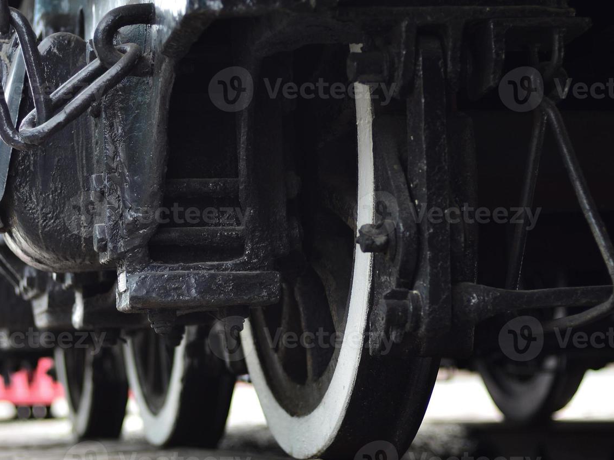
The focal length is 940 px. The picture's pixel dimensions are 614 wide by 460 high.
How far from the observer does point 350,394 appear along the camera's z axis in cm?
241

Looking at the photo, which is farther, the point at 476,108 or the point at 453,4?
the point at 476,108

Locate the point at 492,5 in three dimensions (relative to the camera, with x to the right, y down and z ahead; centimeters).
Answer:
(41, -50, 211)

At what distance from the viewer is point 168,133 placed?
7.68ft

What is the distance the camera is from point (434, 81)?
6.84 feet

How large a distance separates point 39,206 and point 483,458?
2623 mm

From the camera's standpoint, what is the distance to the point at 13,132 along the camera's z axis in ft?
7.21

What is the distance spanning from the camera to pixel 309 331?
9.18 feet

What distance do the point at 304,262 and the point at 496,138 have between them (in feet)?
2.31

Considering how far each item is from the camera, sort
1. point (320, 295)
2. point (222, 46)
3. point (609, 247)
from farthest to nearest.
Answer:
point (320, 295) → point (222, 46) → point (609, 247)

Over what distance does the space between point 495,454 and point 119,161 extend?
2.94 m

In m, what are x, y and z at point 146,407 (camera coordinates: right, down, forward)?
(-0.78, 0.87, 4.59)

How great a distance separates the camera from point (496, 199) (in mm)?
2801

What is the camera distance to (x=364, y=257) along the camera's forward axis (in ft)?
7.73

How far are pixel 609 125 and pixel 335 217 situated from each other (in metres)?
0.88

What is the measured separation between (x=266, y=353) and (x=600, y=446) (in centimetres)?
219

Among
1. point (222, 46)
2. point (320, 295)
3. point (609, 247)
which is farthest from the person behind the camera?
point (320, 295)

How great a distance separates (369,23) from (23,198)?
1060mm

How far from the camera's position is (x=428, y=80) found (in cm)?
208

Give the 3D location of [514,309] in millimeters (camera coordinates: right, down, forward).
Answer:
(441, 170, 2030)

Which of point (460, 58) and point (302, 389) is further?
point (302, 389)

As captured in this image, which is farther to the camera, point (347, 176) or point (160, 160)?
point (347, 176)

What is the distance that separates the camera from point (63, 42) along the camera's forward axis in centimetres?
256
